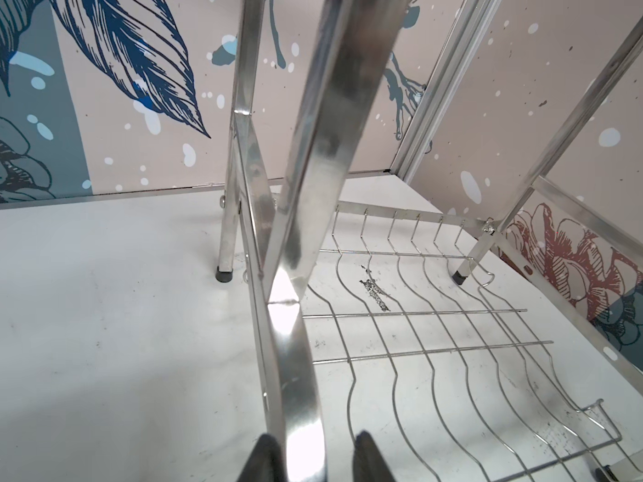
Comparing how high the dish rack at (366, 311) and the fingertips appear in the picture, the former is higher.
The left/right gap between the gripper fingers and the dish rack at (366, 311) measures 5.9 cm to the right.
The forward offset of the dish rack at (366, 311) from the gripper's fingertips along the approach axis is 21.1 cm.
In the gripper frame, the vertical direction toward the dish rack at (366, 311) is down.
